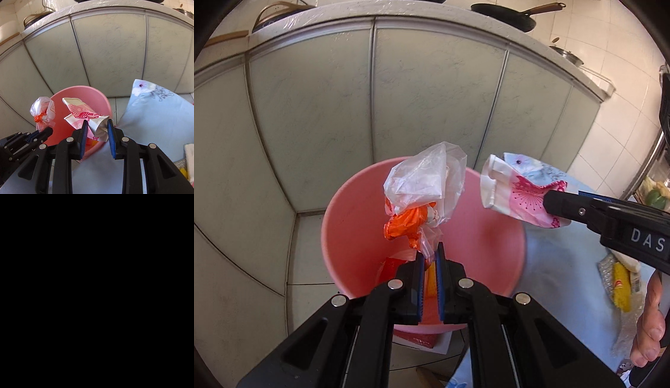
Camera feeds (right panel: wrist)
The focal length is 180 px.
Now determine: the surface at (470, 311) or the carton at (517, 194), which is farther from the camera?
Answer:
The carton at (517, 194) sits farther back.
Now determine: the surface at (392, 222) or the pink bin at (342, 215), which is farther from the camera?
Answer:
The pink bin at (342, 215) sits farther back.
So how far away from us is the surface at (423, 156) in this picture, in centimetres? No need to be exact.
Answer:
I'd say 10 centimetres.
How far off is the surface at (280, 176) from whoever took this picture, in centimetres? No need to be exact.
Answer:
Its depth is about 49 centimetres.
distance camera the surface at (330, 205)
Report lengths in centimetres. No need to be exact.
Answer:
The depth is 18 centimetres.
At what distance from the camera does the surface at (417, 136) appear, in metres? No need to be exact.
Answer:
Roughly 0.57 metres.
